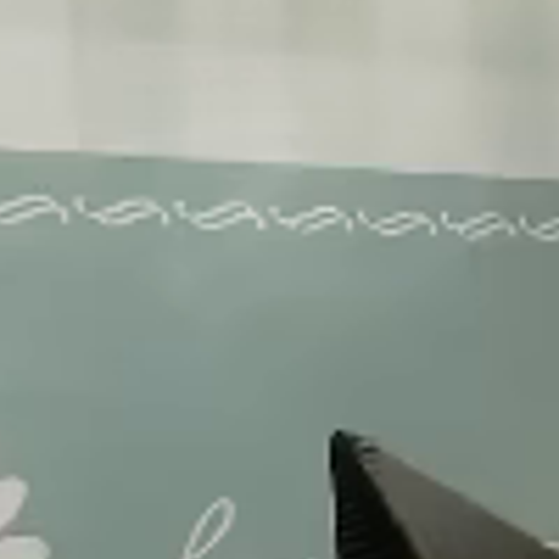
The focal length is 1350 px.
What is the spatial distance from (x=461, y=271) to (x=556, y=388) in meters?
0.06

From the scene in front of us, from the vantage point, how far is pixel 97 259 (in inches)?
16.37

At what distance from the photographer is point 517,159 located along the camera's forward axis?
1.654 ft

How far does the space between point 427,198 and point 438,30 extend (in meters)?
0.07

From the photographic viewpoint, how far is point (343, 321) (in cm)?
45.4

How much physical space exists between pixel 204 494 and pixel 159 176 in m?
0.10

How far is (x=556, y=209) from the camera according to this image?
0.51 meters

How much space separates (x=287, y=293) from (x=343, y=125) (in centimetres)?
6.6

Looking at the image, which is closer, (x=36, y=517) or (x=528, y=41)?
(x=36, y=517)

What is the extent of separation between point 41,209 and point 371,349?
123 mm

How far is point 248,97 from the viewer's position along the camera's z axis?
0.45 metres

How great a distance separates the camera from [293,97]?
0.46 m

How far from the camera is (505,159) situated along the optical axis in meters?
0.50

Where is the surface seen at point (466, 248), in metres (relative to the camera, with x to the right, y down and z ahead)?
(0.066, -0.011, 0.485)

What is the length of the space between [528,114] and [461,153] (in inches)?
1.44

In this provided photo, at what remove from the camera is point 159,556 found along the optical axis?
40.6 centimetres

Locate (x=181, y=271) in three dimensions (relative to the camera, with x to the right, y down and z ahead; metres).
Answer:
(-0.031, -0.003, 0.429)

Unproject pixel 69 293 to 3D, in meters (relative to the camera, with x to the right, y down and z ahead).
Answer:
(-0.064, 0.004, 0.409)

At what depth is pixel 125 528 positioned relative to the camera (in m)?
0.40
